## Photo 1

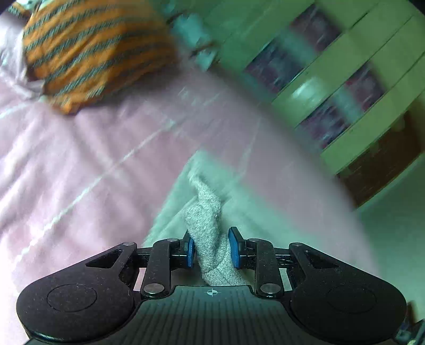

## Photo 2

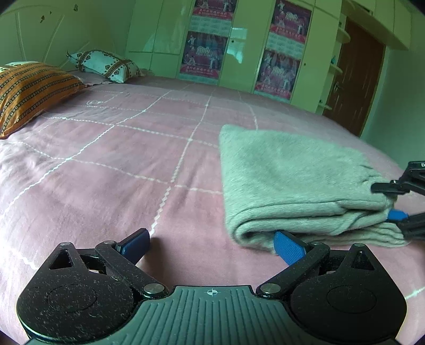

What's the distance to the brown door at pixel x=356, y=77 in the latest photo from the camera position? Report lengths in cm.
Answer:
199.3 centimetres
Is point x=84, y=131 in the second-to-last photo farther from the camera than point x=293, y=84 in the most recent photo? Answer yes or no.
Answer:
no
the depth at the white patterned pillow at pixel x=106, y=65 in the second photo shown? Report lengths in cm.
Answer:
74.1 centimetres
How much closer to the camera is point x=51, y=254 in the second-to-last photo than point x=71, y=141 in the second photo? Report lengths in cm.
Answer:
18.6 centimetres
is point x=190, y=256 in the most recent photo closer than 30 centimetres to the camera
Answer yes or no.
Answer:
yes
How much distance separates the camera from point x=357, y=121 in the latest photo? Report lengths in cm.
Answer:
237.3 centimetres
